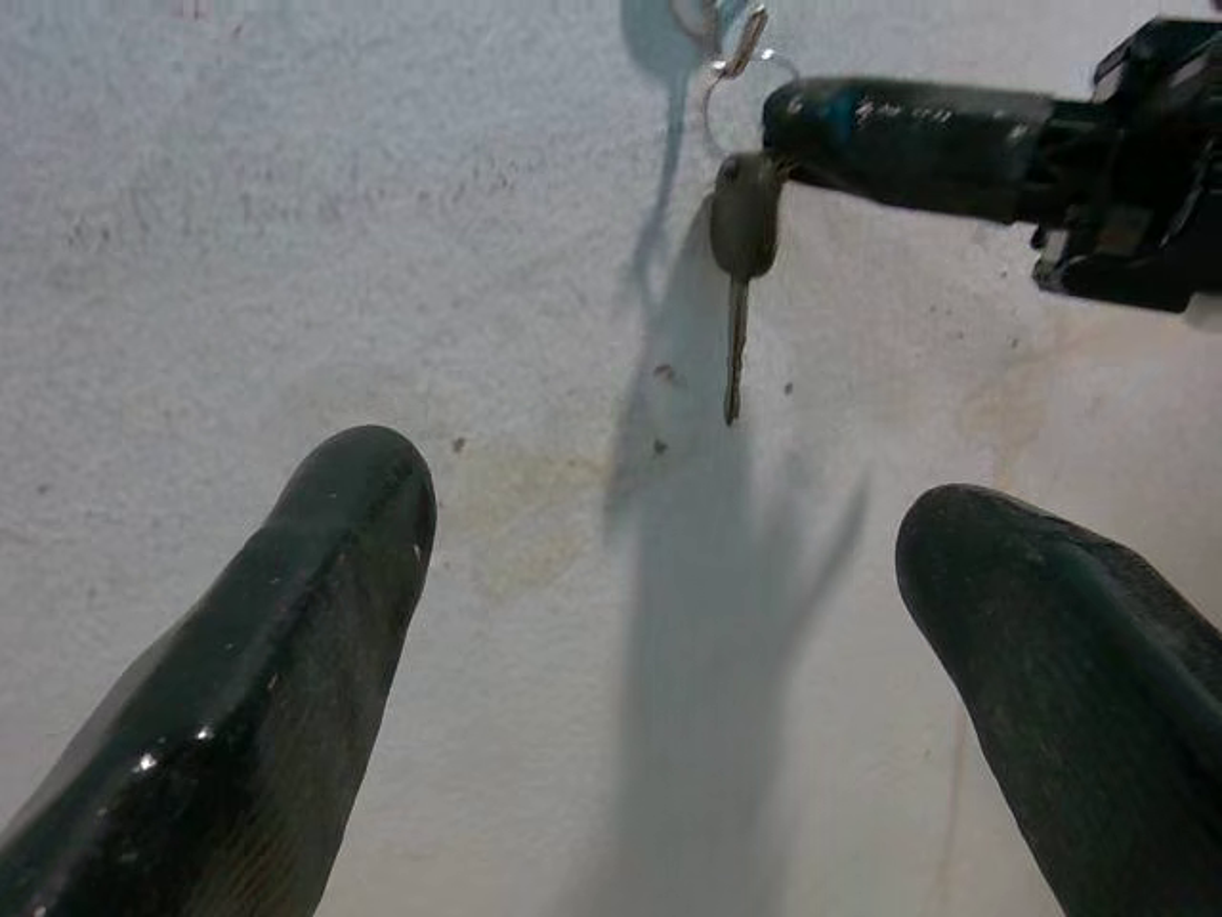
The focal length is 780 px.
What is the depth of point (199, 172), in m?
0.17
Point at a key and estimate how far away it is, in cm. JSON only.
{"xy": [739, 249], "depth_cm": 22.6}
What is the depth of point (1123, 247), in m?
0.19
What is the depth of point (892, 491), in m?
0.32
